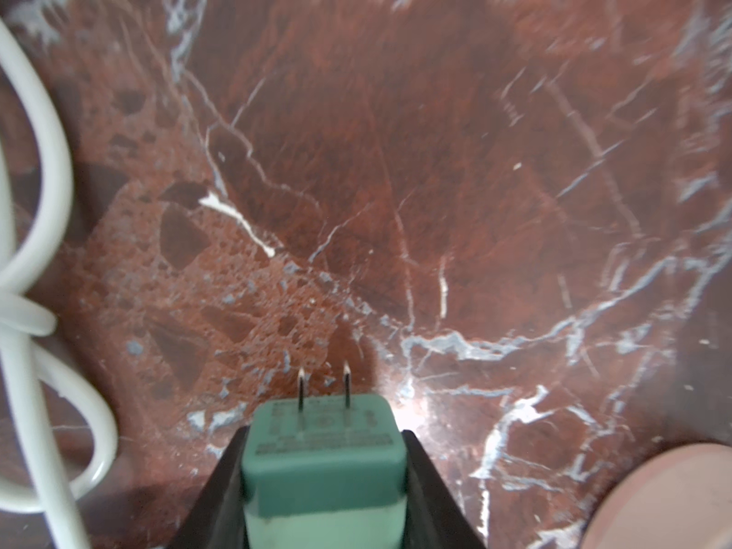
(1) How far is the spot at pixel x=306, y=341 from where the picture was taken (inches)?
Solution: Somewhere near 4.1 inches.
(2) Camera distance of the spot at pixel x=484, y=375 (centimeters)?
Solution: It's 12.1 centimeters away.
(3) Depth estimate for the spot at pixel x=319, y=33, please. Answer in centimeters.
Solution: It's 9.2 centimeters away.
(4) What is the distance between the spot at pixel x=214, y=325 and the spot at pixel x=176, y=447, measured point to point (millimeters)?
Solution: The distance is about 42 millimeters.
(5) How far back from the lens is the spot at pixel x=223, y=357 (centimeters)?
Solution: It's about 9.9 centimeters away.
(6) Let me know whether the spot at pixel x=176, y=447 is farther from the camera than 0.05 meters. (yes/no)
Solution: Yes.
